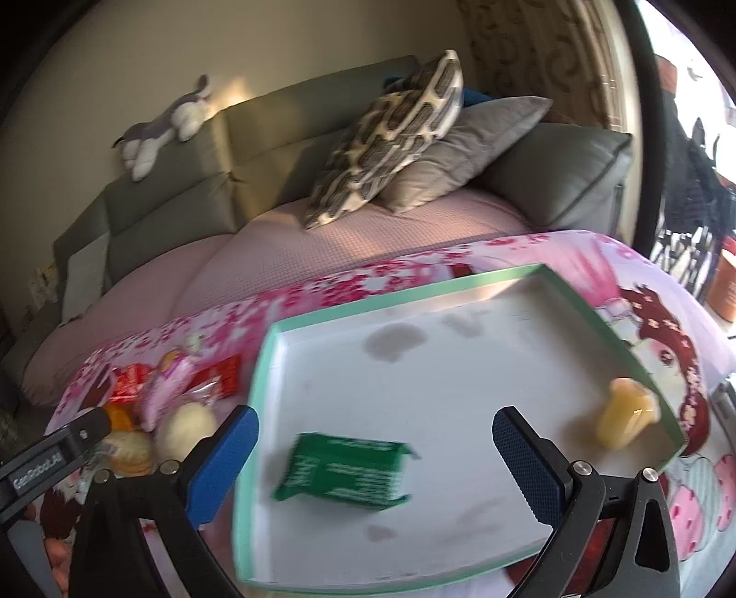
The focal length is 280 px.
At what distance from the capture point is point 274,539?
0.138m

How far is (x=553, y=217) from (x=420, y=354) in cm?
35.8

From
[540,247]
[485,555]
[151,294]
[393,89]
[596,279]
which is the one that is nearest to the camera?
[485,555]

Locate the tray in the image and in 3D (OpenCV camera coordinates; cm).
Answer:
(258, 391), at (-9.3, 5.4, 21.1)

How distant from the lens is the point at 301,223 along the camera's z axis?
550 mm

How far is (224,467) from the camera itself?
7.4 cm

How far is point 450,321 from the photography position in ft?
0.866

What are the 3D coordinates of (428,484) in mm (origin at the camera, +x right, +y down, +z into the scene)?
(35, 100, 155)

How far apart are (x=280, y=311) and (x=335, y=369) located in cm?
13.5

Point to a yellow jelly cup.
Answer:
(626, 419)

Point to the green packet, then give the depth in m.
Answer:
[345, 474], 0.145 m

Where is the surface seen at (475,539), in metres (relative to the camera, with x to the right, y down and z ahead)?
(0.059, 0.124, 0.121)

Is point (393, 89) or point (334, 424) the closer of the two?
point (334, 424)

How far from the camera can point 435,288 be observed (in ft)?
0.877

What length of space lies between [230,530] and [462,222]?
0.499 m

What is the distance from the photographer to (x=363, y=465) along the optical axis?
0.148 m

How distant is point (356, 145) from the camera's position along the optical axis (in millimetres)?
433

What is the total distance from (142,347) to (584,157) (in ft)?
2.743

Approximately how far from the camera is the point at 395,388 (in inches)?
8.65

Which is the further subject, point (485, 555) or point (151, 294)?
point (151, 294)
